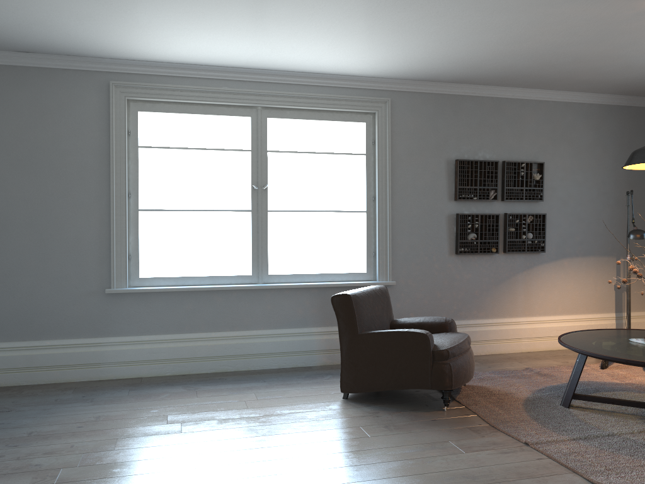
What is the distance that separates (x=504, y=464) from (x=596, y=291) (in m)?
3.80

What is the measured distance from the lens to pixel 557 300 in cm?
598

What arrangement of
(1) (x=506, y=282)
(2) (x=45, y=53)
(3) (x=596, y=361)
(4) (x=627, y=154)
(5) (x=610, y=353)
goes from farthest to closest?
(4) (x=627, y=154) > (1) (x=506, y=282) > (3) (x=596, y=361) > (2) (x=45, y=53) > (5) (x=610, y=353)

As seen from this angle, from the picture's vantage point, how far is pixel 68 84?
475 centimetres

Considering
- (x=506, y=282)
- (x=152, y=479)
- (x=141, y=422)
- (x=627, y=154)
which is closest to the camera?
(x=152, y=479)

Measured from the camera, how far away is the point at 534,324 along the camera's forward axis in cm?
588

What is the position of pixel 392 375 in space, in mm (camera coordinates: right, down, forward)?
(493, 974, 3957)

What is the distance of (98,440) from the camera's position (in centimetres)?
335

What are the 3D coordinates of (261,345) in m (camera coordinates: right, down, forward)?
(-0.56, 0.98, 5.12)

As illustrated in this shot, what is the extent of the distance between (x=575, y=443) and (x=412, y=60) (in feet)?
10.7

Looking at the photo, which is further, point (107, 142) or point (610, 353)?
point (107, 142)

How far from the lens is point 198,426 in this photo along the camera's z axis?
3583mm

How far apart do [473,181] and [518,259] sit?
958 mm

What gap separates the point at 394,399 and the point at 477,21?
110 inches

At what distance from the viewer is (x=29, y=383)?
4.63m

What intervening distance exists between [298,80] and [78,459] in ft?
11.9

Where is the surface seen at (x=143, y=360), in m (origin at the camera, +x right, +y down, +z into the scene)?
(-1.56, 1.06, 4.86)

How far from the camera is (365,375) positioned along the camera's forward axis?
4048mm

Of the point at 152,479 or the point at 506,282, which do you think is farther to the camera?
the point at 506,282

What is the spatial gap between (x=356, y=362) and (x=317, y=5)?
2487 millimetres

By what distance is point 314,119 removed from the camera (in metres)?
5.33

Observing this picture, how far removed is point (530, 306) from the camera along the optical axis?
589 centimetres
